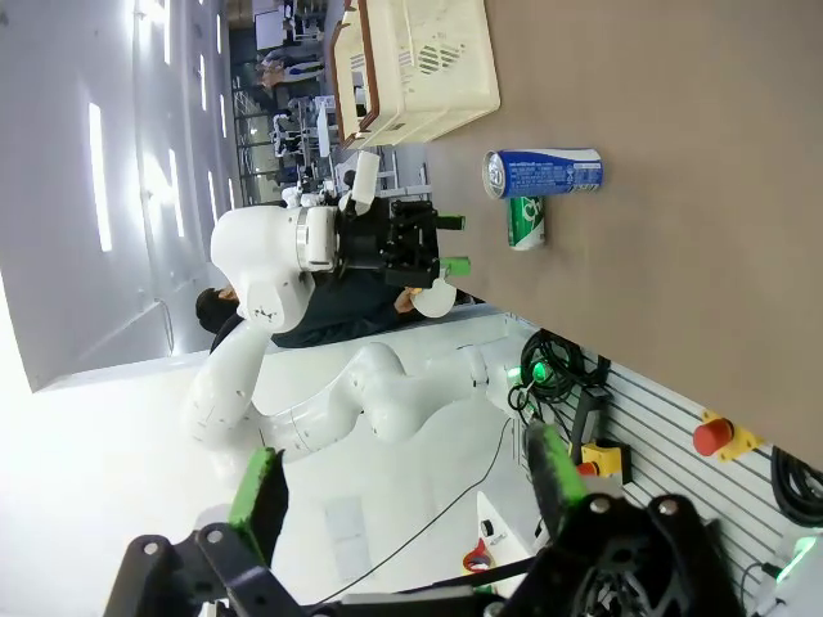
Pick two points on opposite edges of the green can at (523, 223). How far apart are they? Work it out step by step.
Physical size ~ 5.1 cm
Opposite edges: (508, 223), (544, 223)
Apparent size = 544 - 508 = 36 px
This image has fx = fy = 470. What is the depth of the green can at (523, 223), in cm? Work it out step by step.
Distance from the camera = focal length * physical size / apparent size = 470 * 5.1 / 36 = 66.6 cm
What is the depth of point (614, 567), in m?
0.086
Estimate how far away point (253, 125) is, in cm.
552.7
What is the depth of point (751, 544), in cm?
43.6
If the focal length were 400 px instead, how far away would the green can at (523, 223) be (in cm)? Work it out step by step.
Distance from the camera = focal length * physical size / apparent size = 400 * 5.1 / 36 = 56.7 cm
